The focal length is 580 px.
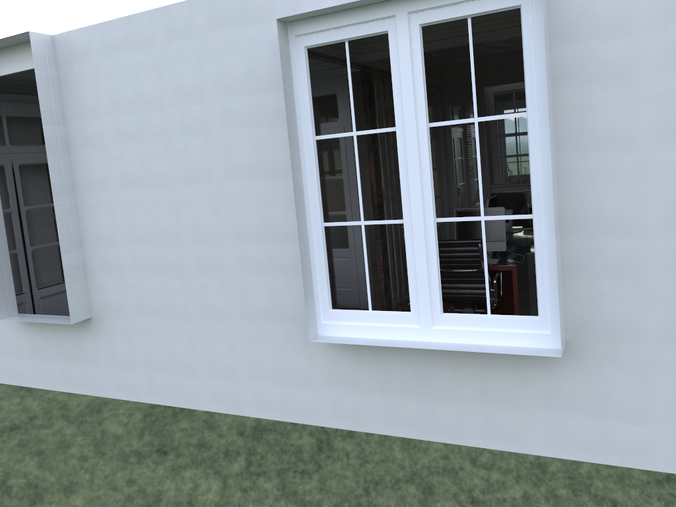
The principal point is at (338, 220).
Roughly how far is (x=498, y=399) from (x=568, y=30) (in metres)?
2.12

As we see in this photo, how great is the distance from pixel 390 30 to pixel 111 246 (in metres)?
2.84

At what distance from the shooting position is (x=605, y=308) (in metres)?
3.15

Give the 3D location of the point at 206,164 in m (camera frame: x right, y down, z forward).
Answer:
(-0.94, -0.40, 4.18)

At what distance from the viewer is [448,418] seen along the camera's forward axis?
3.63m

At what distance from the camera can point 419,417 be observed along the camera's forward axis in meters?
3.72

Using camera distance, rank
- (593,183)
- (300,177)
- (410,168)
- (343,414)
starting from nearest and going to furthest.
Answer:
(593,183) < (410,168) < (300,177) < (343,414)

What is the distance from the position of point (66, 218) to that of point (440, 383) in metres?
3.21

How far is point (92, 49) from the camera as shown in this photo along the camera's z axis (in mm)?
4504

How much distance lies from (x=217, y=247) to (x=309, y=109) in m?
1.27

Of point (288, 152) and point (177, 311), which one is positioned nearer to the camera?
point (288, 152)

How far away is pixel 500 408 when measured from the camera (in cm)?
348

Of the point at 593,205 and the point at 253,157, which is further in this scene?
the point at 253,157

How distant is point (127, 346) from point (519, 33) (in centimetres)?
436

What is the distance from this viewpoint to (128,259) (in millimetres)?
4635

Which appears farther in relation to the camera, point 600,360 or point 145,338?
point 145,338

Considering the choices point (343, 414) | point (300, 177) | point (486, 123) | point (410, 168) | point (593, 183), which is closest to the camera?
point (593, 183)

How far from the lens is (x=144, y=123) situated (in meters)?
4.38

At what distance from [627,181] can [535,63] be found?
775 mm

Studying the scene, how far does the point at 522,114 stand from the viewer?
10.2 ft

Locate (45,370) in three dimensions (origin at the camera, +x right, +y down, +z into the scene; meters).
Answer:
(-2.64, 1.34, 5.27)

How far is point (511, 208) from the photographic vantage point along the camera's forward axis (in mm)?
7065

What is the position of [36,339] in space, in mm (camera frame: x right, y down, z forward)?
(-2713, 1070, 5262)
